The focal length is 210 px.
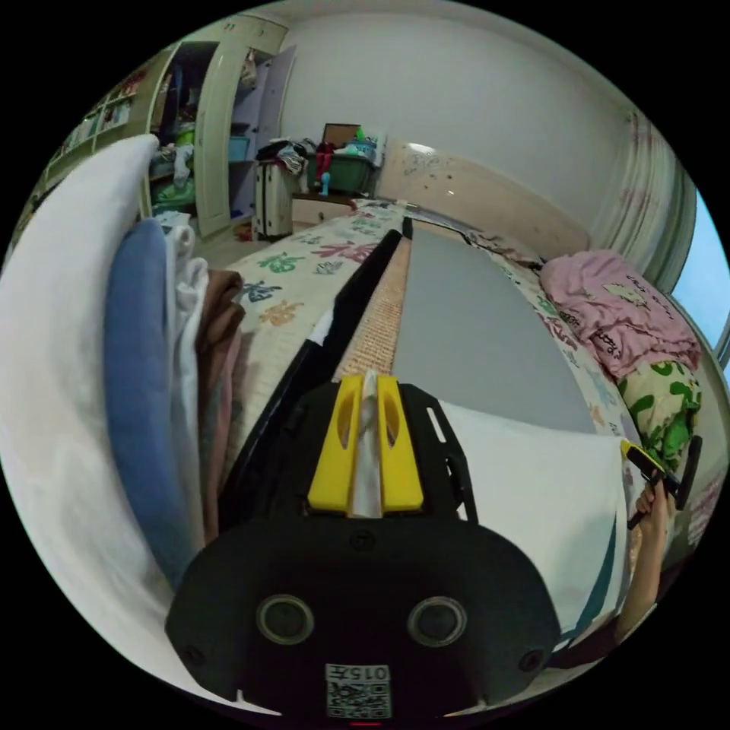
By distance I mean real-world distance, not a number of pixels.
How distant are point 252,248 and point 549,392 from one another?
213.7cm

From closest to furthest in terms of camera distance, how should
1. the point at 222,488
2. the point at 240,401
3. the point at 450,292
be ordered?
the point at 222,488 → the point at 240,401 → the point at 450,292

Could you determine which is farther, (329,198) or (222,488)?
(329,198)

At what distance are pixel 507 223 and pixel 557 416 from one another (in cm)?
183.1

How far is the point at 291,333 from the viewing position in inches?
11.08

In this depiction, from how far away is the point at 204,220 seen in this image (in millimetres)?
1254

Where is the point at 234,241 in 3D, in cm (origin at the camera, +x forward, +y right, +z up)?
(162.2, -130.1, 127.5)

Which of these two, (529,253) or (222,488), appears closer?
(222,488)

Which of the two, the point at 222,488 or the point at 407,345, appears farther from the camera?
the point at 407,345

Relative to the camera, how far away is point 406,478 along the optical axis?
68mm

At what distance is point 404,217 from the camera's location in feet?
3.757

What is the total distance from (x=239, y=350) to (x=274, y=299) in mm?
124

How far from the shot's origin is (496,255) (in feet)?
3.351

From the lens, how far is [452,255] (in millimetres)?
708

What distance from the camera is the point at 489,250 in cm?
104.6

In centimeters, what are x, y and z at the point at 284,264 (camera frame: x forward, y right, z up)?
(44.0, -19.4, 25.0)

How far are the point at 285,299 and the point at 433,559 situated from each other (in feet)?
1.231

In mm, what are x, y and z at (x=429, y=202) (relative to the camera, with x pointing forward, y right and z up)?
(1347, 493, 1346)

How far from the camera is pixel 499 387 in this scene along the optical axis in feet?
0.918

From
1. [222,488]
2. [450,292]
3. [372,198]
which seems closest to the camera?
[222,488]

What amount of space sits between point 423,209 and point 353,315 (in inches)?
65.89

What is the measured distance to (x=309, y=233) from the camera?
0.640 m

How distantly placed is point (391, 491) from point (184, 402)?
0.143m
